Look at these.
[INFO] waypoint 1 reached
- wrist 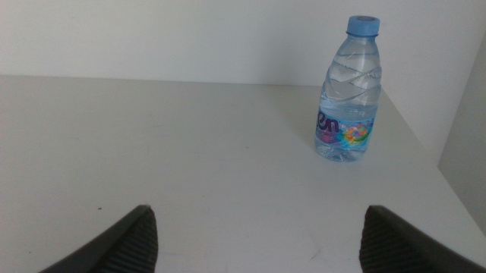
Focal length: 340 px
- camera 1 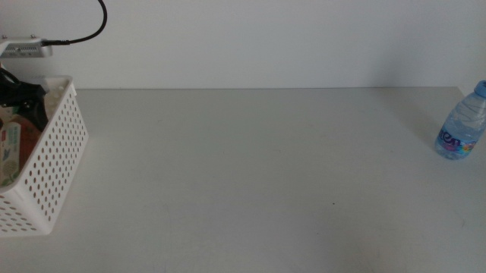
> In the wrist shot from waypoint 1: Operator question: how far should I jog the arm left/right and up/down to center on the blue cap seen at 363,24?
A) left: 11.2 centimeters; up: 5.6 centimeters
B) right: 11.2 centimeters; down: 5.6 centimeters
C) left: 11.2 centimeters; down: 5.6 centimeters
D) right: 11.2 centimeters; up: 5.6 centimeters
D
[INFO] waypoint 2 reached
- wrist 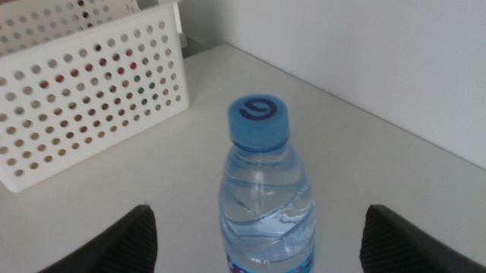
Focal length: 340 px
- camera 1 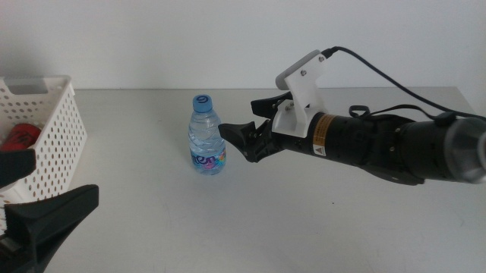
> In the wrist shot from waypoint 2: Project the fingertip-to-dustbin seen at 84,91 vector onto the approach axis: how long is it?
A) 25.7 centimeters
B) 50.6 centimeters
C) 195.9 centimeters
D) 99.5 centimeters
A
